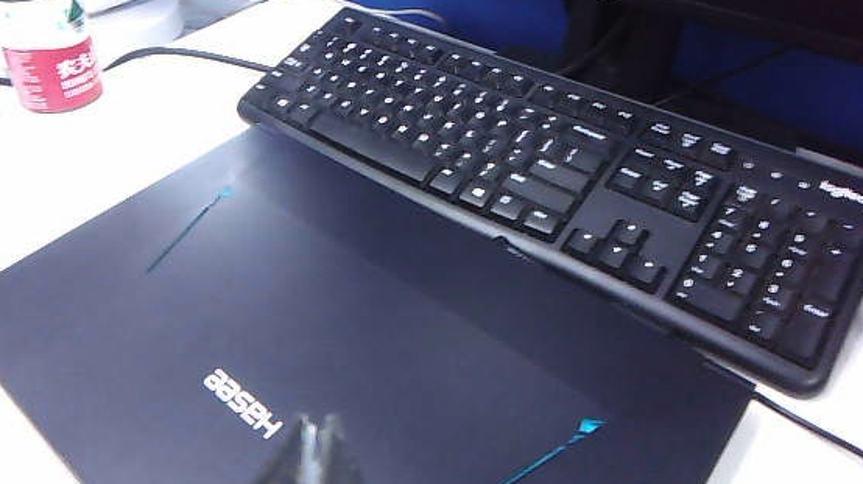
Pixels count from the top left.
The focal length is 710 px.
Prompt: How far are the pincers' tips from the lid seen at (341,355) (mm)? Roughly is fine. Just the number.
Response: 266

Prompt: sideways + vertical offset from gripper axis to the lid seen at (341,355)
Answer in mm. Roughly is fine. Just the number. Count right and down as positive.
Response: -15, 190

